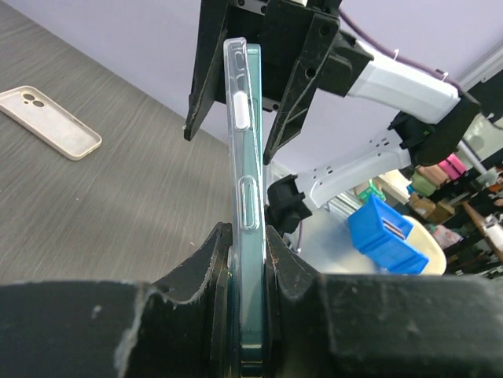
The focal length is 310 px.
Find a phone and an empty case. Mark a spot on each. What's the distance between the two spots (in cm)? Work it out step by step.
Phone: pixel (253, 205), depth ≈ 10.2 cm
Empty case: pixel (49, 122), depth ≈ 50.3 cm
Gap in the image plane ≈ 35.5 cm
Depth gap = 50.3 - 10.2 = 40.1 cm
Distance = √(gap in the image plane² + depth gap²) = √(35.5² + 40.1²) = 53.6 cm
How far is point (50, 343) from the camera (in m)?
0.030
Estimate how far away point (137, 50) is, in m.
0.710
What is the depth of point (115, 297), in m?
0.033
